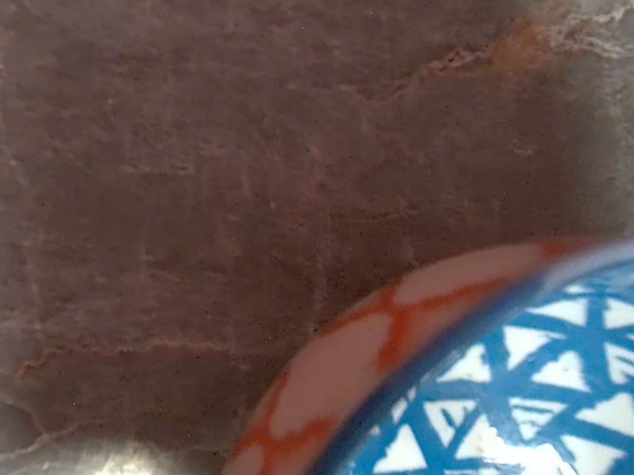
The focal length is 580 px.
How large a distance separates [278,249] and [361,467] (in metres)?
0.044

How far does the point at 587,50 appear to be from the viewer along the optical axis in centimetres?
14.1

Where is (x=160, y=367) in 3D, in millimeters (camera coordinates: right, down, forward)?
(-32, 24, 115)

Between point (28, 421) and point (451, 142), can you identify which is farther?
point (451, 142)

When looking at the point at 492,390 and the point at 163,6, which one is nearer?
the point at 163,6

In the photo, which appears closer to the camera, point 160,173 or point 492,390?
point 160,173

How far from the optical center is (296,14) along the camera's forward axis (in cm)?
11.3

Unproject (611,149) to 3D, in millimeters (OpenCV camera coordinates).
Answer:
(65, -19, 148)

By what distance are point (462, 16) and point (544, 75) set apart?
24mm

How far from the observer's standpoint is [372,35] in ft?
0.393

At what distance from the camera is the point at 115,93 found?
0.334 ft

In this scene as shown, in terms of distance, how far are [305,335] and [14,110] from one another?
0.071 m

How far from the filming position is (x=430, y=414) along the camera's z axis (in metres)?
0.126

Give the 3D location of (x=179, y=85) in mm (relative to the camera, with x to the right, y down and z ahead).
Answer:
(-26, -27, 106)

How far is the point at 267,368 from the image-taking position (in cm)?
12.4

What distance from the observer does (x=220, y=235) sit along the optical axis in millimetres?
115

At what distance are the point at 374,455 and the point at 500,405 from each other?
28 mm

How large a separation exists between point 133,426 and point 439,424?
0.062 m

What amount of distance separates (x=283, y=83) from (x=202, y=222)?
0.098ft

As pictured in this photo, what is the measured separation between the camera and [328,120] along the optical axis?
11.9 centimetres

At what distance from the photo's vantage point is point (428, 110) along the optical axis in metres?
0.128
